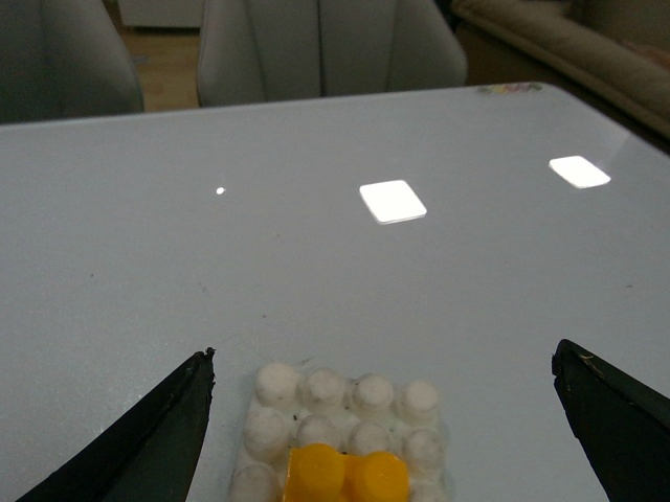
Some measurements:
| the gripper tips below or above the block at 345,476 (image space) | above |
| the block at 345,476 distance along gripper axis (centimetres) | 4 |
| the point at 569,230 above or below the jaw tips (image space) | above |
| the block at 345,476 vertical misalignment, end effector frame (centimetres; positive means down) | 12 |
